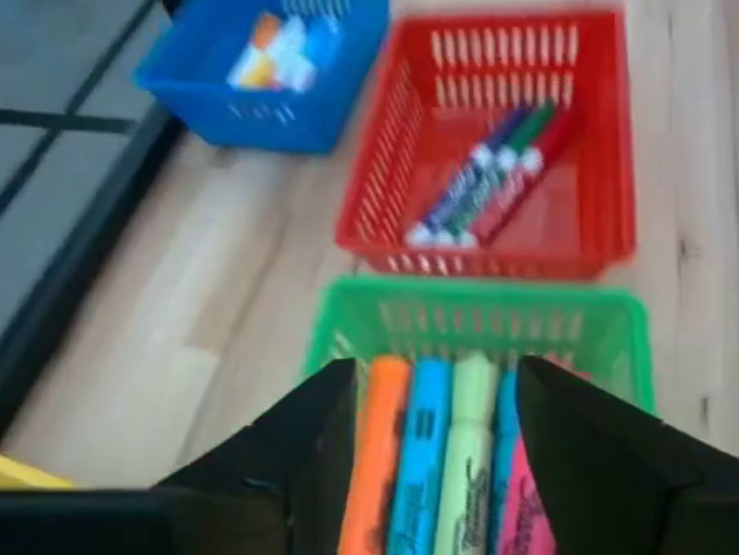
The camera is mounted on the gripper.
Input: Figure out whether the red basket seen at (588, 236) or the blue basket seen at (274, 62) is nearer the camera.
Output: the red basket
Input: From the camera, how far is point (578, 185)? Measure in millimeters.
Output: 269 millimeters
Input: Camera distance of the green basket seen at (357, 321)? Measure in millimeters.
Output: 211 millimeters
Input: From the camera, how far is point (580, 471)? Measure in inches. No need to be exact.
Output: 3 inches
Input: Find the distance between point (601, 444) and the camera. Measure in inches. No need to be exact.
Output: 3 inches
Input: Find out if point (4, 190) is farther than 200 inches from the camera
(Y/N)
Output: N
